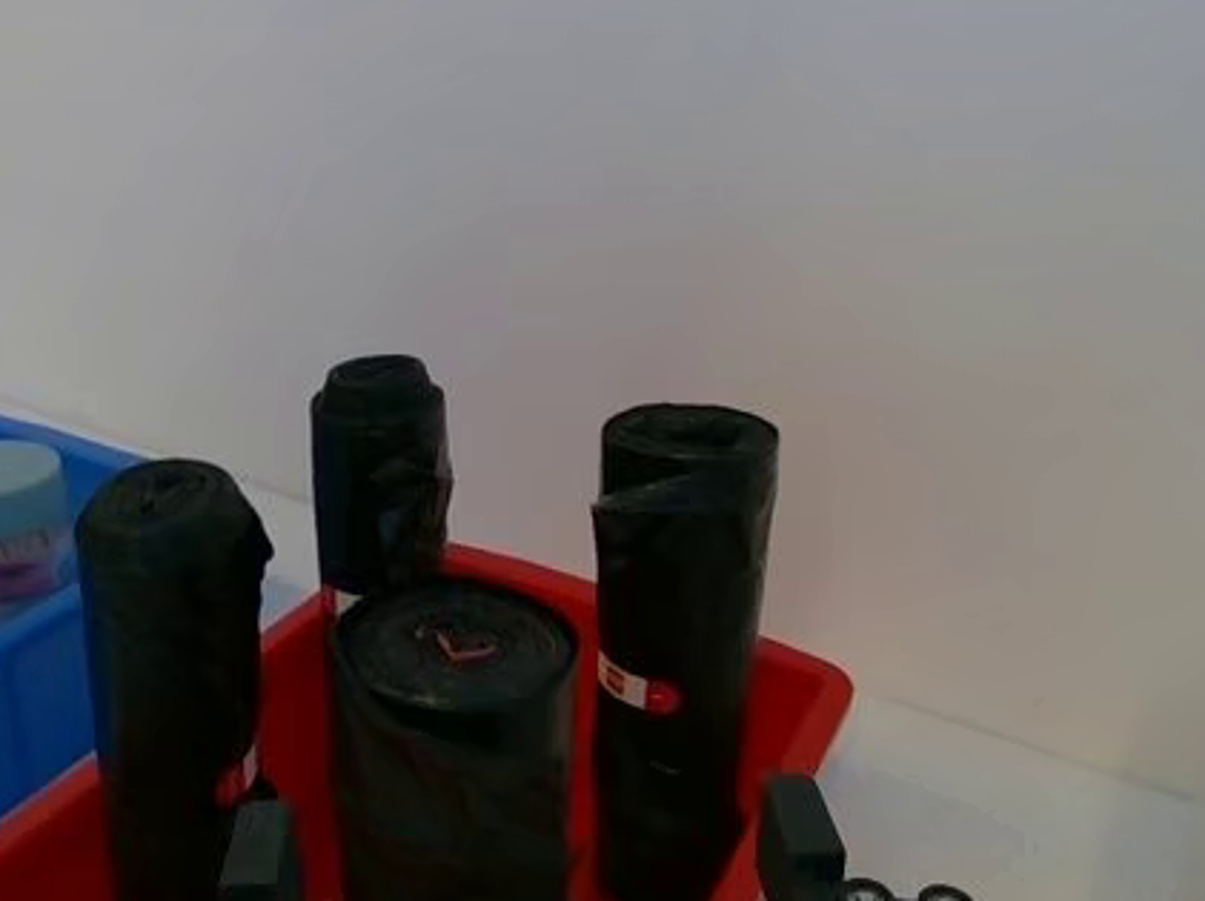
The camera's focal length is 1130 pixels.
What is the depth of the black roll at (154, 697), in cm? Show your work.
True span ≈ 3.8 cm
Opposite edges: (91, 704), (256, 688)
Span in the image = √((256 − 91)² + (704 − 688)²) = 166 px
Depth = focal length × true span / span in the image = 1130 × 3.8 / 166 = 25.9 cm
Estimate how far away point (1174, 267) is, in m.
0.35
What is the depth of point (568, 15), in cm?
42.9
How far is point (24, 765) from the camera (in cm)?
38.8
